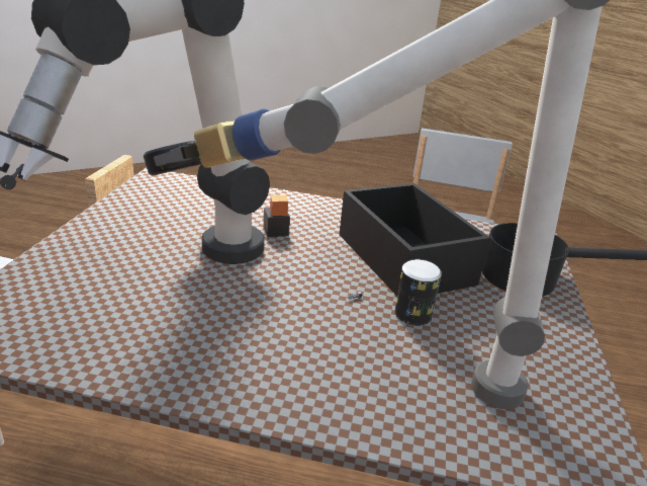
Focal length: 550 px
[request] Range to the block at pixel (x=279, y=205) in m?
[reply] 1.29 m
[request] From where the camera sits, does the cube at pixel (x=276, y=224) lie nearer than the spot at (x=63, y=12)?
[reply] no
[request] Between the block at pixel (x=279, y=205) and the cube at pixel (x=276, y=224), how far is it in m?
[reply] 0.05 m
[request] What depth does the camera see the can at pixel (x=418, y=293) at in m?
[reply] 1.02 m
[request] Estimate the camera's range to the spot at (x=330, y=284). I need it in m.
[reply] 1.16 m
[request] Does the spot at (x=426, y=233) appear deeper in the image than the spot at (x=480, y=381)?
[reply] yes
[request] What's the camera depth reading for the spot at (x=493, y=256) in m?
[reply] 1.20 m
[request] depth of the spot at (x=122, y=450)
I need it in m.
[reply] 1.87 m
